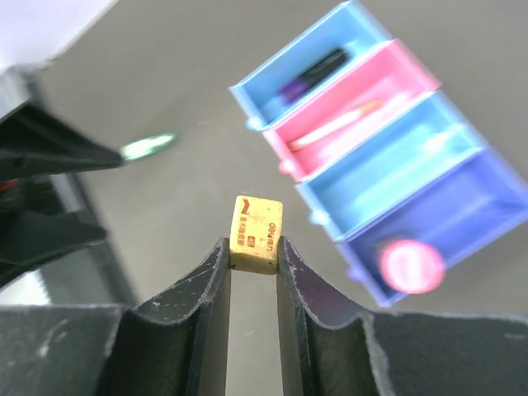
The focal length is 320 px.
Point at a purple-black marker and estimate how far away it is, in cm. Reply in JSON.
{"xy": [315, 69], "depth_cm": 42.9}
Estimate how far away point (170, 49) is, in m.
0.53
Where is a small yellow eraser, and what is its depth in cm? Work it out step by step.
Pixel: (256, 233)
Edges: (251, 271), (260, 198)
Span in the image = √((260 - 251)² + (271 - 198)²) = 74 px
Actual span ≈ 3.4 cm
Distance from the camera = focal length · actual span / span in the image = 320 · 3.4 / 74 = 14.7 cm
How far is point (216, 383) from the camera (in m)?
0.09
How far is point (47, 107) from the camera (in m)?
0.60
